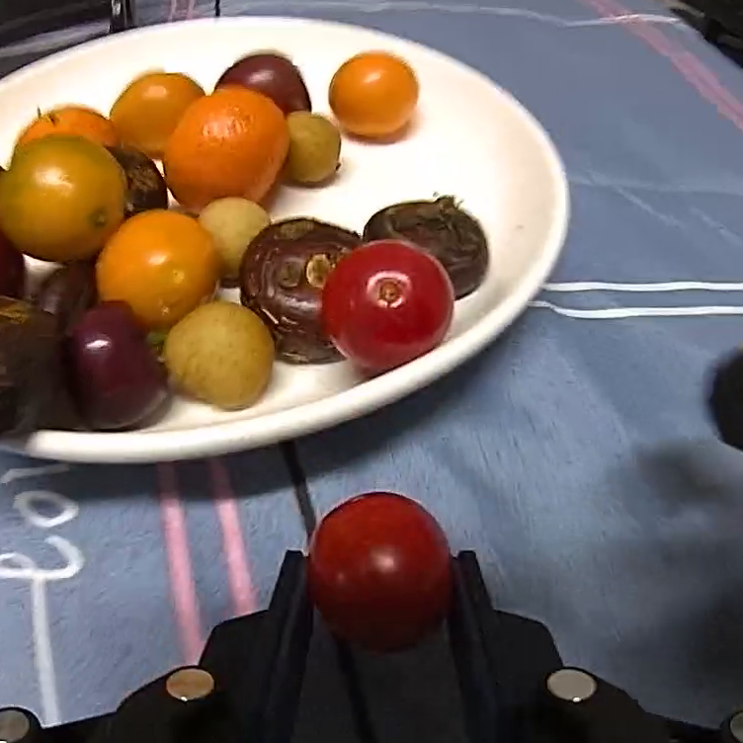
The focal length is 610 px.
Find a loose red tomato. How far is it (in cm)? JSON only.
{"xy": [379, 570], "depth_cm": 10.4}
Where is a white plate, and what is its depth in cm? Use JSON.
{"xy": [513, 166], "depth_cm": 20.6}
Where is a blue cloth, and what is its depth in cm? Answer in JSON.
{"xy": [633, 188], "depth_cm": 24.9}
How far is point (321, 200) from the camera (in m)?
0.212
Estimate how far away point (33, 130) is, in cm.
17.7
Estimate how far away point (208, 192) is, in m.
0.177
